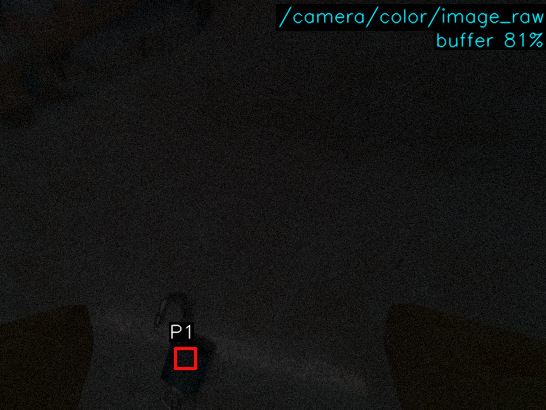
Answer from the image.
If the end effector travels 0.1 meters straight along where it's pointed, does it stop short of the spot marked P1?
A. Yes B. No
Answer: B
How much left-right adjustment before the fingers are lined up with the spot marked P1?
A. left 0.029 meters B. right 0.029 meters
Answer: A
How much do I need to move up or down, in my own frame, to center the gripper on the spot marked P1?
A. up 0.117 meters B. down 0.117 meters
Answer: B
